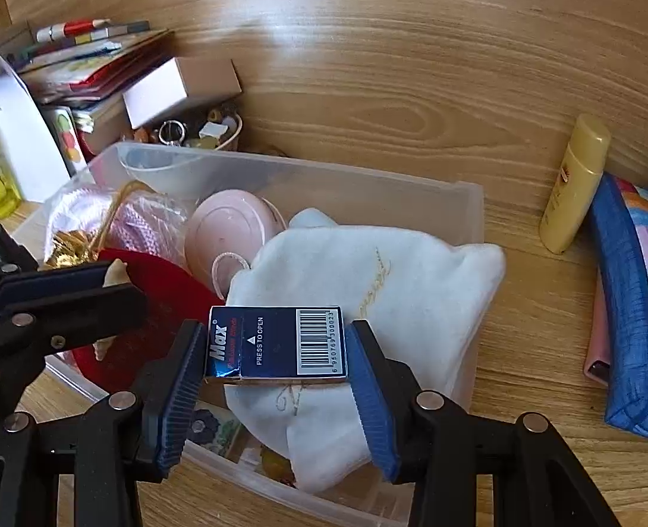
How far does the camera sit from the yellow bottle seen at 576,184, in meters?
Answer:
The camera is 0.203 meters from the yellow bottle seen at 576,184.
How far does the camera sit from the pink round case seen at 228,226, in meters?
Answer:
The camera is 0.195 meters from the pink round case seen at 228,226.
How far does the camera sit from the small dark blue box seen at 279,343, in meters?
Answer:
The camera is 0.121 meters from the small dark blue box seen at 279,343.
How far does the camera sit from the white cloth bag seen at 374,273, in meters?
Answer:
The camera is 0.137 meters from the white cloth bag seen at 374,273.
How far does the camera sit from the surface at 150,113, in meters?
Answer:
The camera is 0.247 meters from the surface at 150,113.
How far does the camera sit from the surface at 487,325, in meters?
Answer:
The camera is 0.212 meters from the surface at 487,325.
